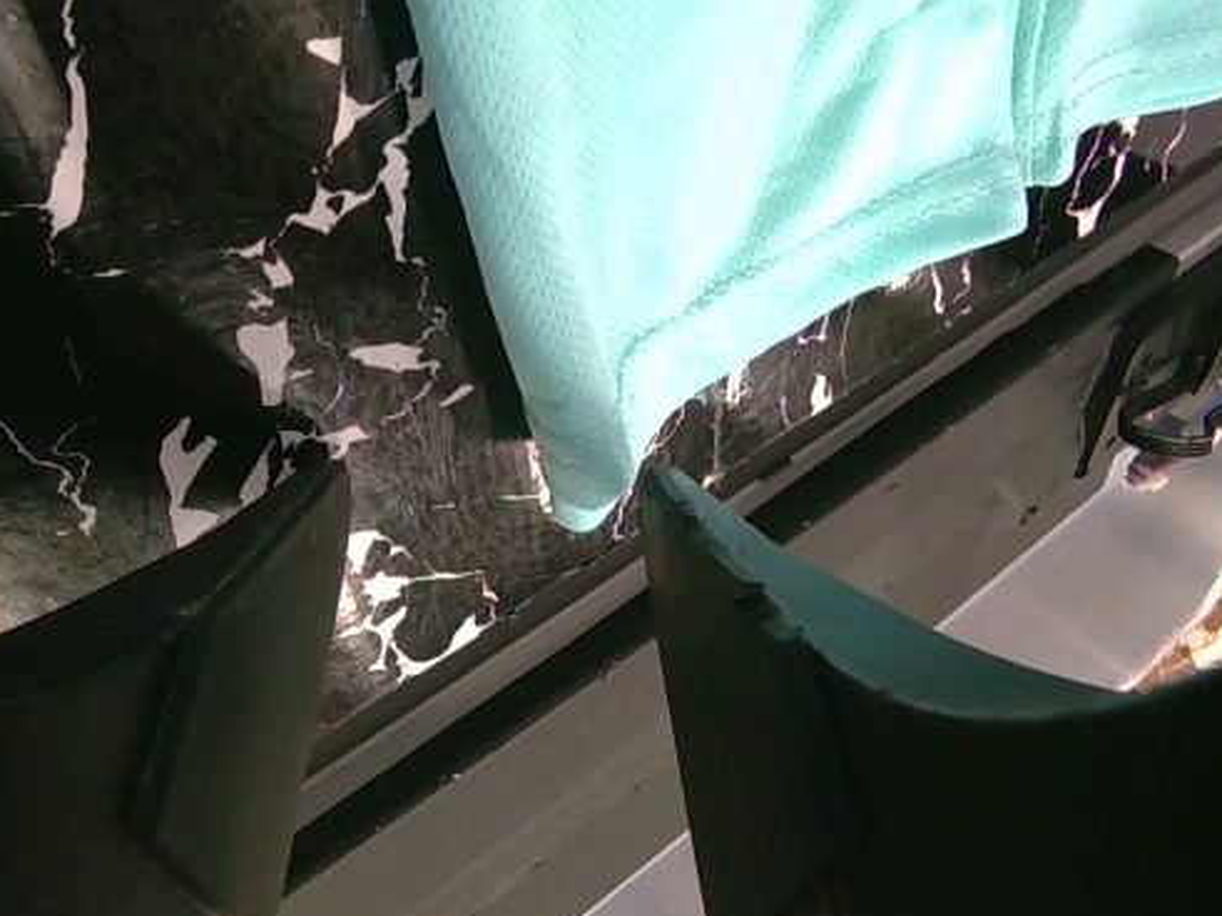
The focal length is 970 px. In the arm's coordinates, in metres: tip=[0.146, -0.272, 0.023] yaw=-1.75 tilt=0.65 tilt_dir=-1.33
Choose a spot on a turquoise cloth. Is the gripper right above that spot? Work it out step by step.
Turquoise cloth: at (770, 21)
Going straight down, the gripper lands at: (432, 436)
Offset right in the image: about 0.054 m
Offset up in the image: about 0.062 m
Image right, in the arm's axes = (cos(yaw), sin(yaw)) = (cos(-1.75), sin(-1.75)) = (-0.178, -0.984)
Image up, in the arm's axes = (-sin(yaw), cos(yaw)) = (0.984, -0.178)
Move = offset right * image right + offset up * image up = 0.054 * (-0.178, -0.984) + 0.062 * (0.984, -0.178) = (0.051, -0.064) m
Goal = tip + move = (0.146, -0.272) + (0.051, -0.064) = (0.197, -0.336) m
Distance to move = sqrt(0.051^2 + (-0.064)^2) = 0.082 m
Lined up (within 0.02 m)? 0.082 >= 0.02, so no
